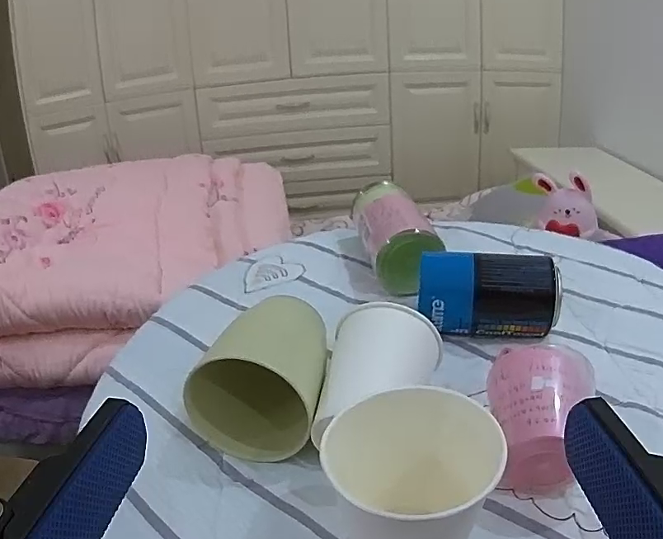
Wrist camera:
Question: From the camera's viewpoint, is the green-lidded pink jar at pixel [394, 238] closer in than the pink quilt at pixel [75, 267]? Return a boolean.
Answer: True

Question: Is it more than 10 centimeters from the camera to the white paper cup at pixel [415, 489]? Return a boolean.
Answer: True

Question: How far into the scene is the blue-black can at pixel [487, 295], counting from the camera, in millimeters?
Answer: 363 millimeters.

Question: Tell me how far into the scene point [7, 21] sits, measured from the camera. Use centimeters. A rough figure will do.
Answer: 263 centimeters.

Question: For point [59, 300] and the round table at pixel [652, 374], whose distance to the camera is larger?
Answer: Point [59, 300].

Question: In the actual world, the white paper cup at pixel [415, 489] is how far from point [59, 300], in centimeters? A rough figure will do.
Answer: 77 centimeters.

